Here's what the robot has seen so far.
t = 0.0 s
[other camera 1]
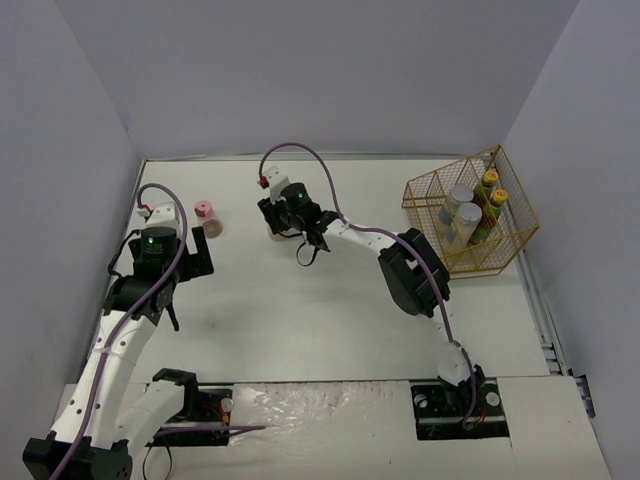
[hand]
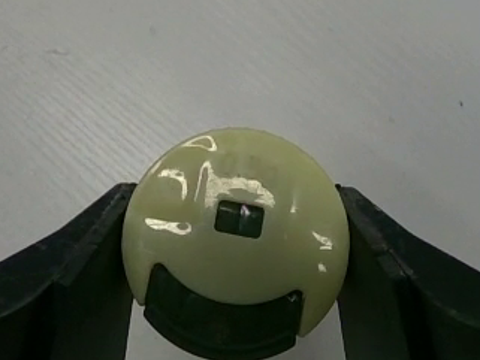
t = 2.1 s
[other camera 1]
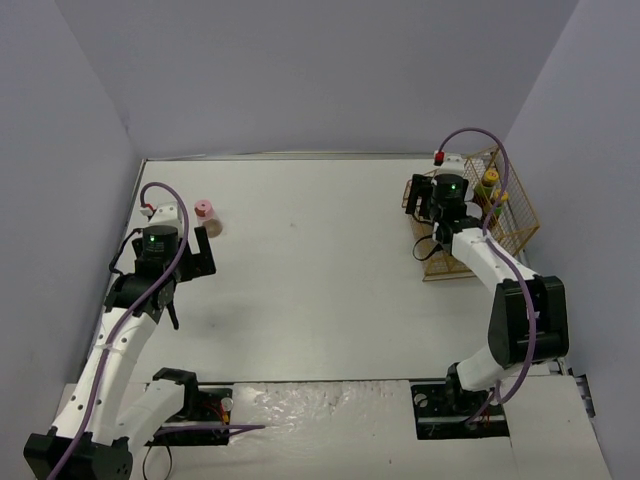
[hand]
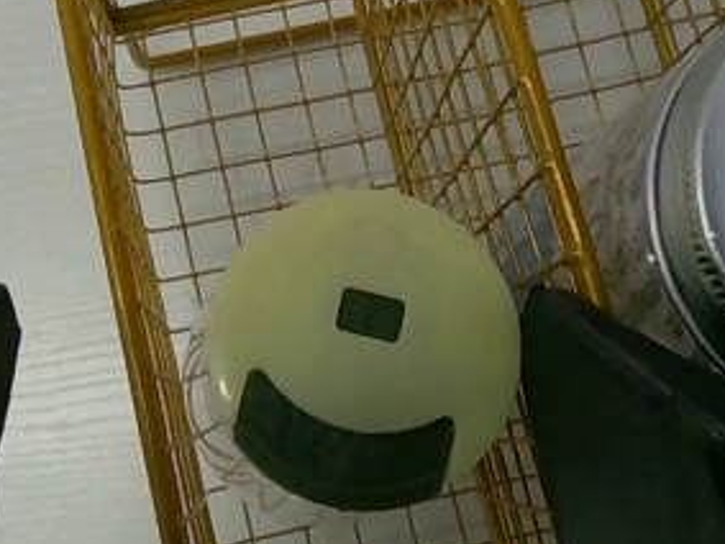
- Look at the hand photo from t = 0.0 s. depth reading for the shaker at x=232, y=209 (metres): 0.12
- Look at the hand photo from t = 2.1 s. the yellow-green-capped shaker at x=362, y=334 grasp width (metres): 0.05
